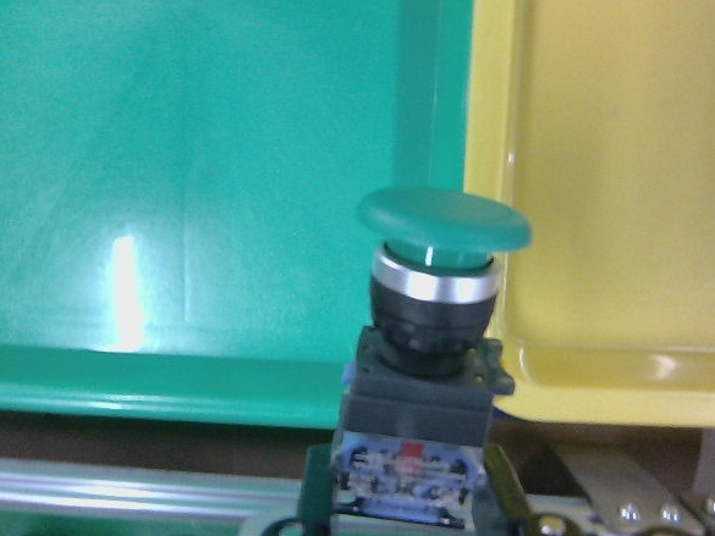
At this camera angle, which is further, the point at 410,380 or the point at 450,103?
the point at 450,103

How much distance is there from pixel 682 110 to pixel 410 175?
117mm

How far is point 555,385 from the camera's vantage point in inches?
8.97

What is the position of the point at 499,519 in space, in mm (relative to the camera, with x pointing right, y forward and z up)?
(32, 126, -56)

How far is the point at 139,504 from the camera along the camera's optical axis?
196 mm

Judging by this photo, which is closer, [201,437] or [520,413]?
[520,413]

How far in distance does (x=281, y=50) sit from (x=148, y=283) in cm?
11.7

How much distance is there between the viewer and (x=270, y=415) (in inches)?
9.26

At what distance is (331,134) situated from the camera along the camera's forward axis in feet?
0.80

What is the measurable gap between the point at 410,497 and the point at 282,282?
0.434 ft

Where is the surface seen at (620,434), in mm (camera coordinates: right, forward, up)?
(121, 259, -76)

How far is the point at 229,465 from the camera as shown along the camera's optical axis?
0.26m

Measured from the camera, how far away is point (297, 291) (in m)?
0.25

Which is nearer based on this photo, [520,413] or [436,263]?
[436,263]

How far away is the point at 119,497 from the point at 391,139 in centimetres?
17.3

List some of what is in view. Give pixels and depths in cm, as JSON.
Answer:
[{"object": "green button", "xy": [439, 300], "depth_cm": 12.0}]

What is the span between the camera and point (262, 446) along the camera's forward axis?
26.3cm

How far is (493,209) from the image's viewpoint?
13.8 centimetres
